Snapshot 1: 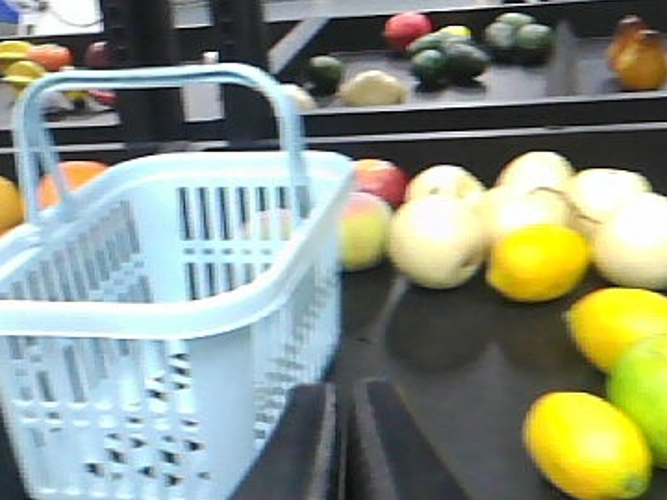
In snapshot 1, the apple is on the right.
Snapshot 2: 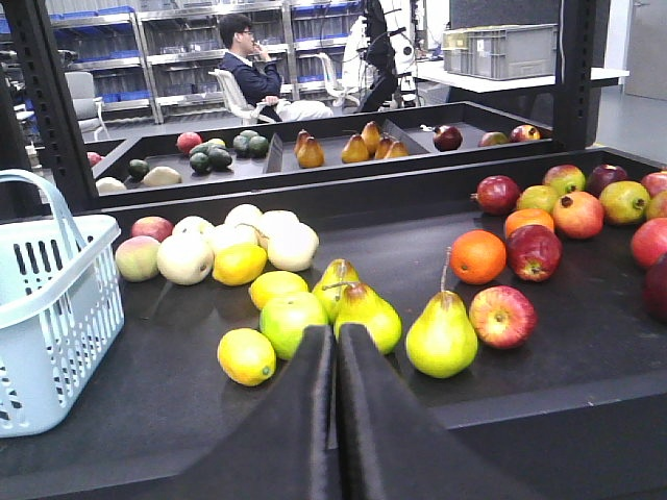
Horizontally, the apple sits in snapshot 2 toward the right.
